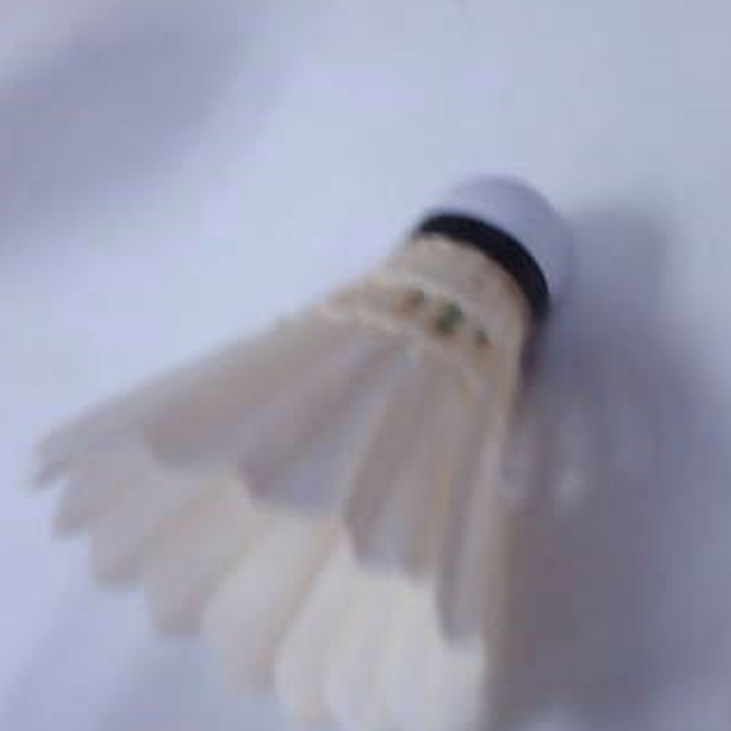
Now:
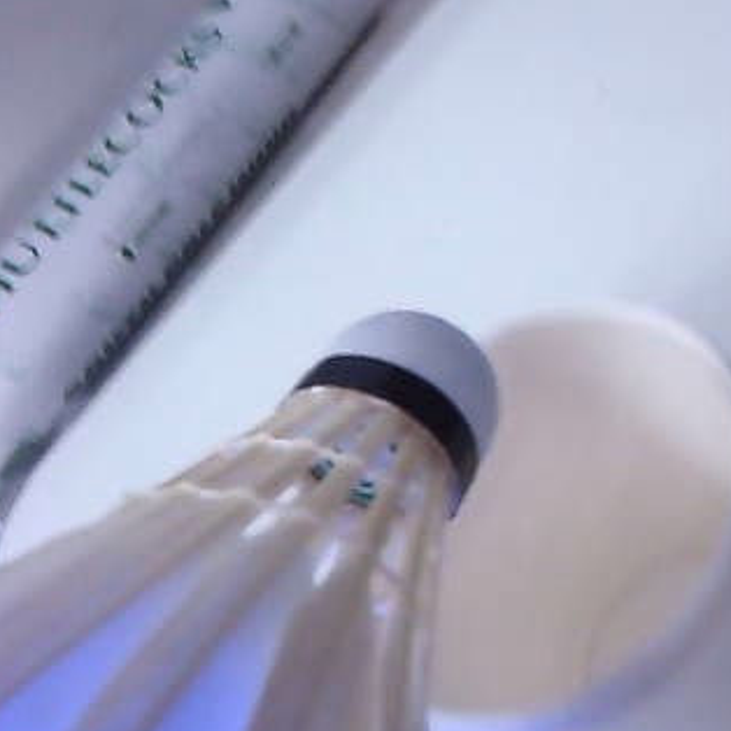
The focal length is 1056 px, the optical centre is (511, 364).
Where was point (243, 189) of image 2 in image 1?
out of view
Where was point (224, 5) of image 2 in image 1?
out of view
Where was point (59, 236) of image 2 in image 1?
out of view
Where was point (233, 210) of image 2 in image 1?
out of view
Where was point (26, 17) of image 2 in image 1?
out of view
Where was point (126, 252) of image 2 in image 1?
out of view
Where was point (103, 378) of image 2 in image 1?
out of view
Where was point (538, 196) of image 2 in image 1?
out of view
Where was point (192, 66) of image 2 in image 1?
out of view
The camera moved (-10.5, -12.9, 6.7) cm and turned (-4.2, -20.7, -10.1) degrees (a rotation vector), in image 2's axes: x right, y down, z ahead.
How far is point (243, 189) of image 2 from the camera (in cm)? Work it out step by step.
In image 1: out of view, so can't triangulate
Depth by eye ≈ 53.6 cm
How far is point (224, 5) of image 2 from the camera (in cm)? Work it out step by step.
In image 1: out of view, so can't triangulate
Depth by eye ≈ 53.1 cm
